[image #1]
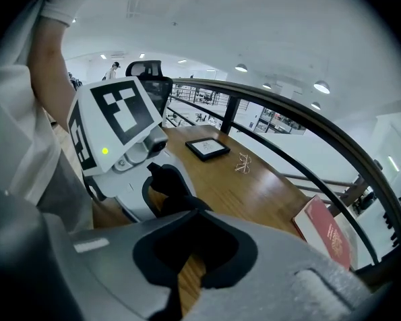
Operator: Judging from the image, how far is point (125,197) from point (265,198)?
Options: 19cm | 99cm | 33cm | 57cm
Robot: 33cm
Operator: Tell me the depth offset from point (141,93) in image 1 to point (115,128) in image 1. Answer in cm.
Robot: -3cm.
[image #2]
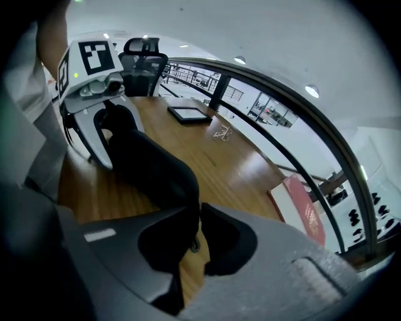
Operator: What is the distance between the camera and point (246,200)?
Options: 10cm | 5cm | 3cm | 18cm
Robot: 18cm
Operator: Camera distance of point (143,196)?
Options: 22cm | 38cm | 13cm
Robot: 13cm
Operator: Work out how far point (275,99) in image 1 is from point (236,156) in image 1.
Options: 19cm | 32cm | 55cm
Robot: 32cm
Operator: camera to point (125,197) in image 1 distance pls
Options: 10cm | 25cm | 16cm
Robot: 10cm
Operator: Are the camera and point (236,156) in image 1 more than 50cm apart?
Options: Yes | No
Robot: No
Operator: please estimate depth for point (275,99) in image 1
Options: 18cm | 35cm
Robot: 35cm
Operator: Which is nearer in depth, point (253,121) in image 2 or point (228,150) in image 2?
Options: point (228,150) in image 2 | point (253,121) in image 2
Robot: point (228,150) in image 2
